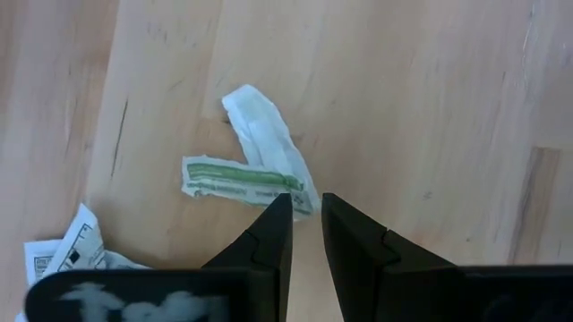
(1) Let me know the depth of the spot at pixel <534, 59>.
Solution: 4.3 inches or so.
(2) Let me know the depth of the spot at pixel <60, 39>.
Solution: 5.1 inches or so.
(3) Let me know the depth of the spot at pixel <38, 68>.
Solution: 5.1 inches or so.
